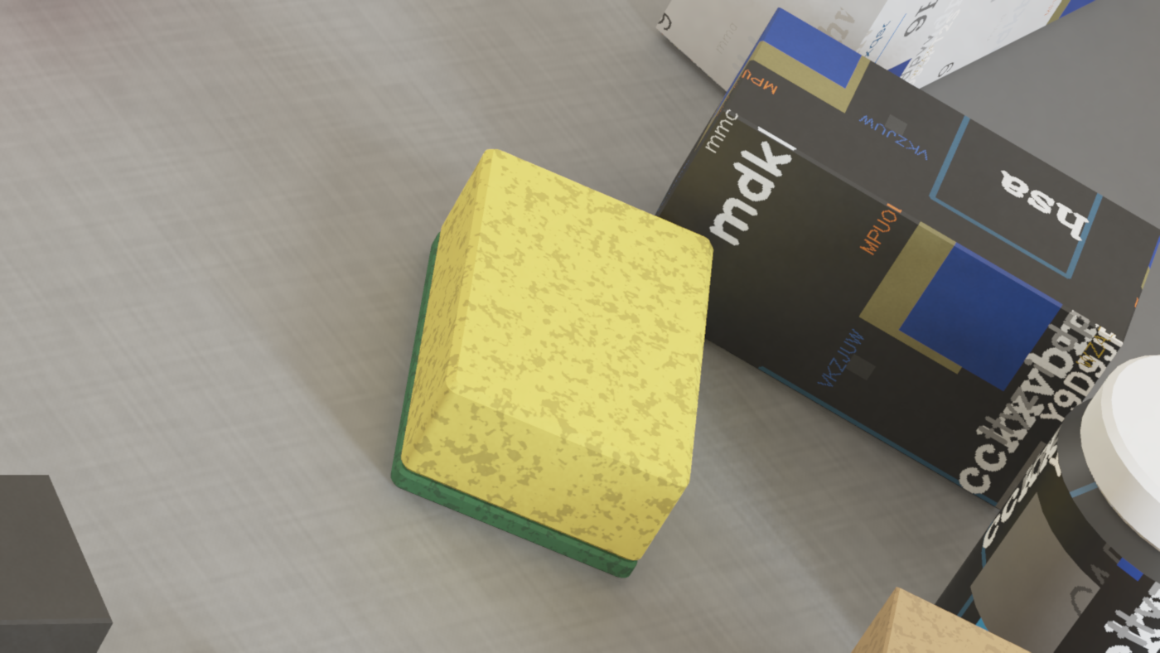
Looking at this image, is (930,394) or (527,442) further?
(930,394)

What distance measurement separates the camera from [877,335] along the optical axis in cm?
135.4

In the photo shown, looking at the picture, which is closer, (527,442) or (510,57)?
(527,442)

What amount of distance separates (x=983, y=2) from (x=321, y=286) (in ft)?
0.92

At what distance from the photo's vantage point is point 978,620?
1.28 metres

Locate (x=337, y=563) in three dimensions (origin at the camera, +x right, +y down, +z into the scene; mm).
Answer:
(-61, 60, 1238)

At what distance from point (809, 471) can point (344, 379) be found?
0.465ft

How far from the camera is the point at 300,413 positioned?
127.4 cm

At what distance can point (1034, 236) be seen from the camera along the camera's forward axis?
1.35 m

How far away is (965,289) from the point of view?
1.34 meters

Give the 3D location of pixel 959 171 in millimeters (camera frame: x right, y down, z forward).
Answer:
(105, -43, 1357)

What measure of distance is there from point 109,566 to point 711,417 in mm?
216

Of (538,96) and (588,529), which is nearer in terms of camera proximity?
(588,529)

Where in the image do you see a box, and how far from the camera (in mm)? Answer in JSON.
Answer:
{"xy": [904, 259], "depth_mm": 1338}

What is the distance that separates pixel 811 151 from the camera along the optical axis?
52.47 inches

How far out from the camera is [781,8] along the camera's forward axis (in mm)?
1378

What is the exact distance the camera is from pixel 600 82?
144.4cm

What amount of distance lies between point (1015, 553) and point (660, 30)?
0.27 m
